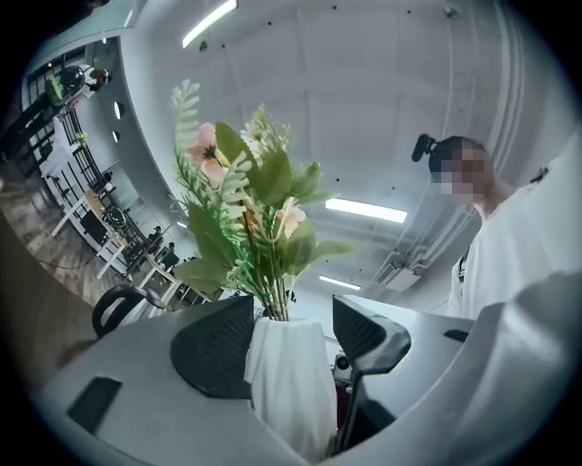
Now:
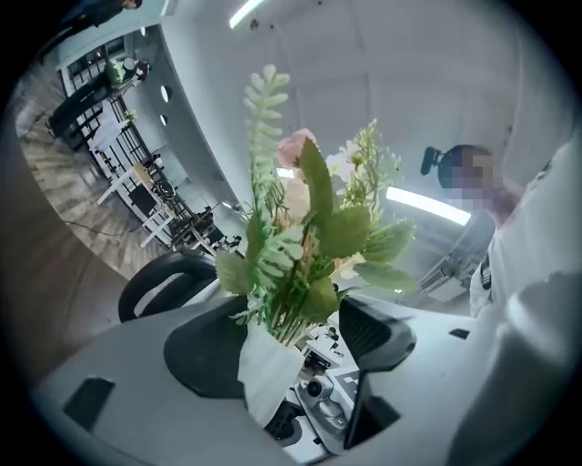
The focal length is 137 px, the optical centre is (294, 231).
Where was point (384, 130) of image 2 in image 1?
[323, 145]
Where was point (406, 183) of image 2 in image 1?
[345, 193]
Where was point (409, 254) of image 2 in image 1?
[361, 253]
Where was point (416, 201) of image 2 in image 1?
[354, 207]
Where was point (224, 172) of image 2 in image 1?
[174, 193]
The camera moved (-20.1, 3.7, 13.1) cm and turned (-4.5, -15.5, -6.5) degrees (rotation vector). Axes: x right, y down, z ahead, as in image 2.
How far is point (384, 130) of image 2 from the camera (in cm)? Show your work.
Match in image 1: (323, 145)
Lens distortion: too large to triangulate
Estimated depth ≈ 163.2 cm
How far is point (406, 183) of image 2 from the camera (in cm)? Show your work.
Match in image 1: (345, 193)
Lens distortion: too large to triangulate
Estimated depth ≈ 191.1 cm
